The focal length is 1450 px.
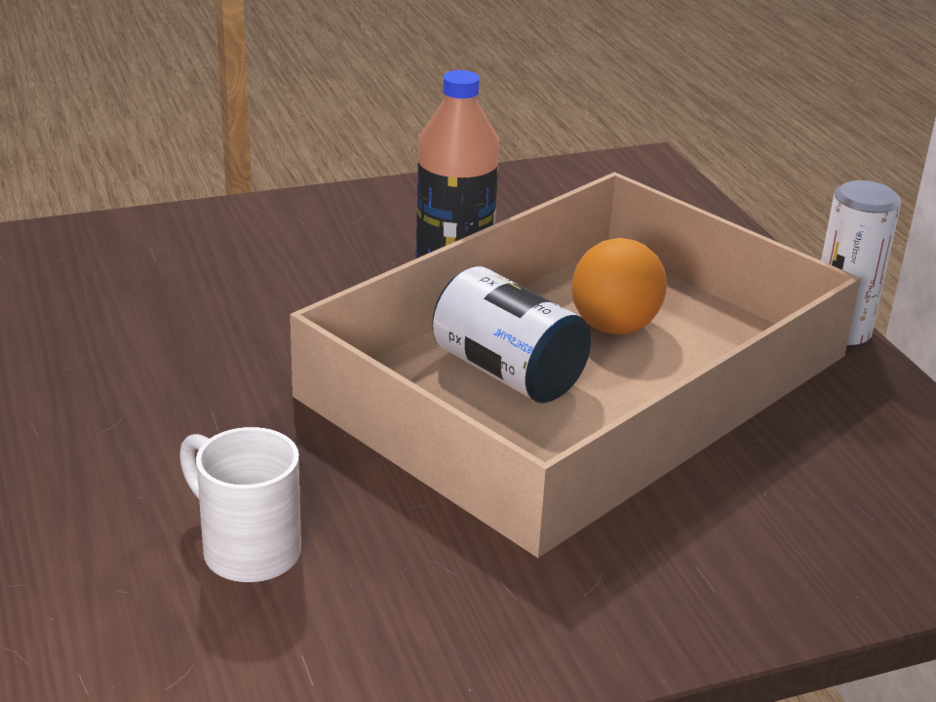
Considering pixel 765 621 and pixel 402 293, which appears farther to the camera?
pixel 402 293

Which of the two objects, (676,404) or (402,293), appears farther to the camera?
(402,293)

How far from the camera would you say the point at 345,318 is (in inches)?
44.40

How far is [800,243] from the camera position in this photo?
3289 mm

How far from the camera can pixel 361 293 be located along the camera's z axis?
1.13m

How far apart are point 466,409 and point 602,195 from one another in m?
0.30

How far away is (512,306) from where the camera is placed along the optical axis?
1.11 m

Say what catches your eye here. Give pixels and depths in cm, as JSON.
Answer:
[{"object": "mug", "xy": [246, 515], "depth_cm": 91.6}, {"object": "can", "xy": [862, 245], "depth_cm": 116.6}]

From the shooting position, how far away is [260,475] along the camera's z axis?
97.7 cm

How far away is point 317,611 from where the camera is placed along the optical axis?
36.41 inches

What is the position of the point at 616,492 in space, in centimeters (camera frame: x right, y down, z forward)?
(10.5, 10.0, 102.0)

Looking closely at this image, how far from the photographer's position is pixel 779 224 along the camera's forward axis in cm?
336.3

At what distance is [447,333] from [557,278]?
0.624 feet

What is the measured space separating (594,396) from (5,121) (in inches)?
114.64

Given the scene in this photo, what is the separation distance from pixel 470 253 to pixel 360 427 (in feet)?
0.68

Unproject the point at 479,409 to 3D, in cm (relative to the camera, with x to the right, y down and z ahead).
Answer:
(0.9, 4.6, 111.7)

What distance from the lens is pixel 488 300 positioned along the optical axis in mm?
1121

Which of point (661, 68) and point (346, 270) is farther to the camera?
point (661, 68)
